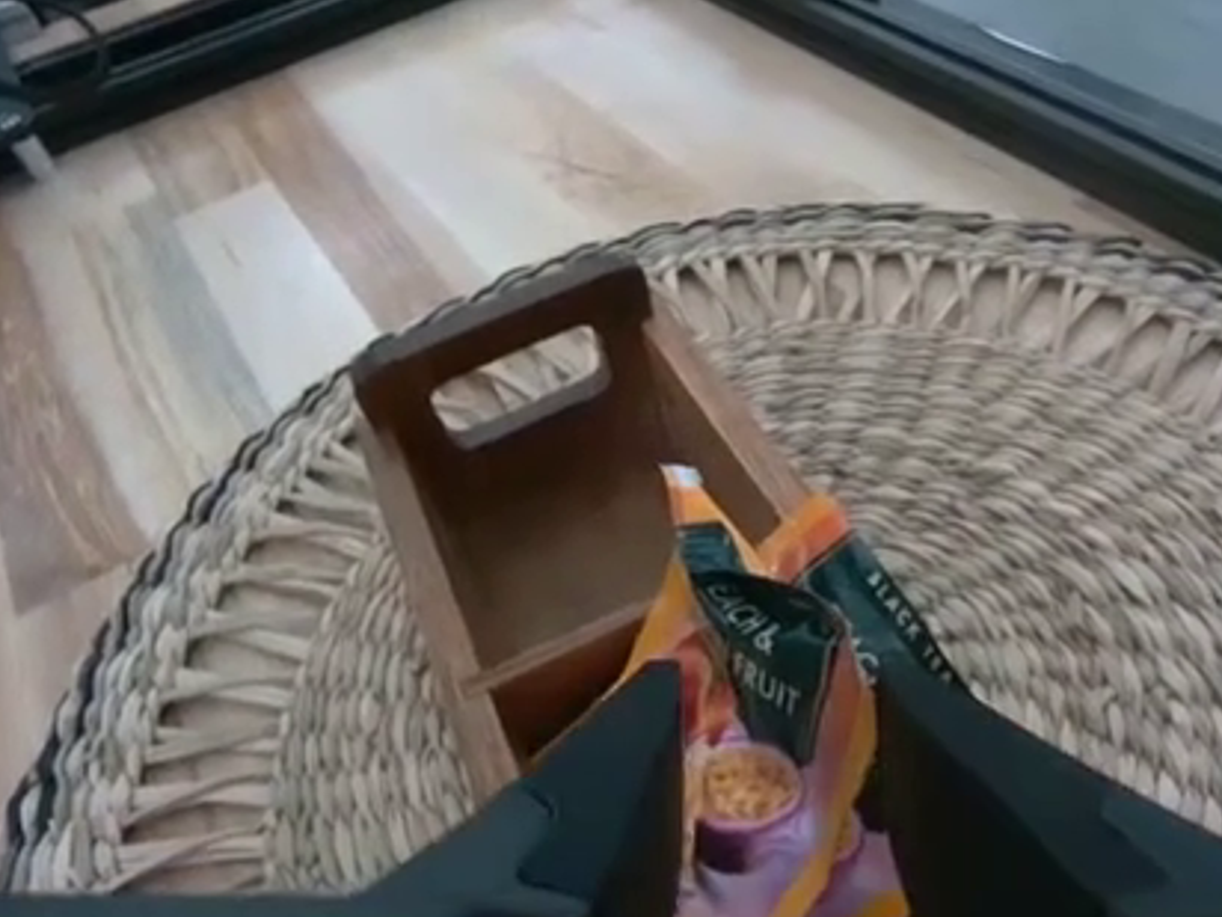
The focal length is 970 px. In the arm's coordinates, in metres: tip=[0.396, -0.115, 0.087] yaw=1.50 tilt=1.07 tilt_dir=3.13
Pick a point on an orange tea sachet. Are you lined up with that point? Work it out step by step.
Orange tea sachet: pixel (754, 701)
Going straight down, the gripper lands at: (785, 757)
Error right in the picture ≈ -0.004 m
Error up in the picture ≈ 0.008 m
Picture right, in the arm's axes = (cos(yaw), sin(yaw)) = (cos(1.50), sin(1.50)) = (0.071, 0.997)
Picture up, in the arm's axes = (-sin(yaw), cos(yaw)) = (-0.997, 0.071)
Move = error right × picture right + error up × picture up = -0.004 × (0.071, 0.997) + 0.008 × (-0.997, 0.071) = (-0.008, -0.003) m
Target = tip + move = (0.396, -0.115) + (-0.008, -0.003) = (0.388, -0.118) m
Distance to move = √((-0.008)² + (-0.003)²) = 0.009 m
Lined up (within 0.02 m)? 0.009 < 0.02, so yes
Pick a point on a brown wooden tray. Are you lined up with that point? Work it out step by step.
Brown wooden tray: pixel (514, 508)
Going straight down, the gripper lands at: (785, 757)
Error right in the picture ≈ -0.066 m
Error up in the picture ≈ 0.107 m
Picture right, in the arm's axes = (cos(yaw), sin(yaw)) = (cos(1.50), sin(1.50)) = (0.071, 0.997)
Picture up, in the arm's axes = (-sin(yaw), cos(yaw)) = (-0.997, 0.071)
Move = error right × picture right + error up × picture up = -0.066 × (0.071, 0.997) + 0.107 × (-0.997, 0.071) = (-0.111, -0.058) m
Target = tip + move = (0.396, -0.115) + (-0.111, -0.058) = (0.285, -0.173) m
Distance to move = √((-0.111)² + (-0.058)²) = 0.125 m
Lined up (within 0.02 m)? 0.125 ≥ 0.02, so no
